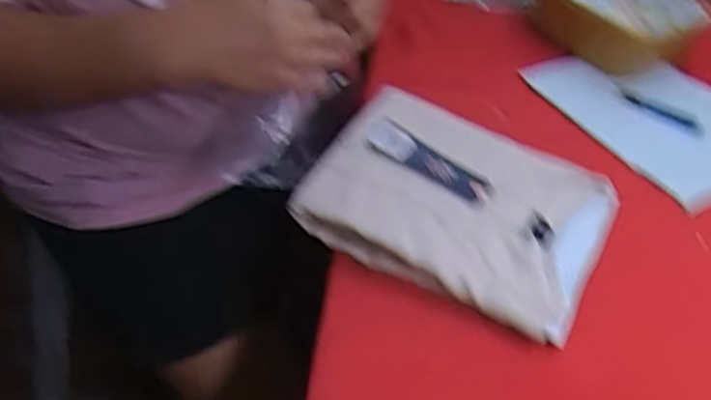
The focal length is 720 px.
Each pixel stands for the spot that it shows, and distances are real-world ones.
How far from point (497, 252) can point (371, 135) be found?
16.8 cm

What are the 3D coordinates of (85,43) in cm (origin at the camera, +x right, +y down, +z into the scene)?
(-21.2, -12.2, 56.8)

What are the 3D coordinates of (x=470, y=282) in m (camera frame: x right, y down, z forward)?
(0.096, 0.068, 0.601)

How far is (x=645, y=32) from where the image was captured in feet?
2.948

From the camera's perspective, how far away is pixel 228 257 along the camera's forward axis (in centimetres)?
80.8

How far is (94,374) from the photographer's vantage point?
1112 millimetres

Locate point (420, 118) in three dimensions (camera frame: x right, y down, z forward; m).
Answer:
(0.065, -0.082, 0.725)

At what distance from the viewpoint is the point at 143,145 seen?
75.8cm

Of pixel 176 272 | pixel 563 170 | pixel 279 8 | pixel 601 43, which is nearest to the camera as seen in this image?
pixel 279 8

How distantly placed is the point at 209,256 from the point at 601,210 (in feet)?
1.361

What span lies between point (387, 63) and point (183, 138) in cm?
25.2

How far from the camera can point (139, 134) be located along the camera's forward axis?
740mm

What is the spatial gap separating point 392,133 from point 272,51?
15.6 cm

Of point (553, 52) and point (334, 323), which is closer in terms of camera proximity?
point (334, 323)

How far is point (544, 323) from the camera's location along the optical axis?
0.587 metres

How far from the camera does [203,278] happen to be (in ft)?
2.723

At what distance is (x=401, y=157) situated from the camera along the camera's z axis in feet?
2.263

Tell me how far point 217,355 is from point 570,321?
15.34 inches

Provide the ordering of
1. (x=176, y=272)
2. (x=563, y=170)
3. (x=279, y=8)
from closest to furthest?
(x=279, y=8)
(x=563, y=170)
(x=176, y=272)

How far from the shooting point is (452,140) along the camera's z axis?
28.60 inches

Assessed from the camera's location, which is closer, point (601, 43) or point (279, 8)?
point (279, 8)

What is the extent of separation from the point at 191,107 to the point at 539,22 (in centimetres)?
48.6
